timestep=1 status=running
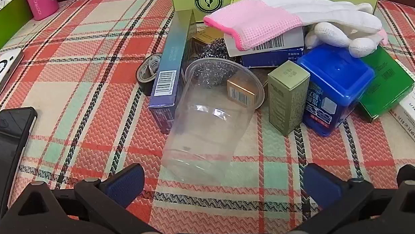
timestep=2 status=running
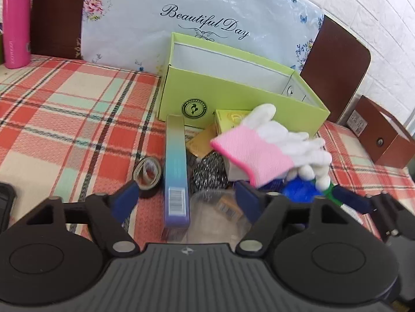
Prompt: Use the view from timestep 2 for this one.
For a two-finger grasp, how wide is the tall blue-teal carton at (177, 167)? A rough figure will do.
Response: About 2 cm.

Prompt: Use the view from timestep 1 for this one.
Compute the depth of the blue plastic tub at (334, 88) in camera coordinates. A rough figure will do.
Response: About 17 cm.

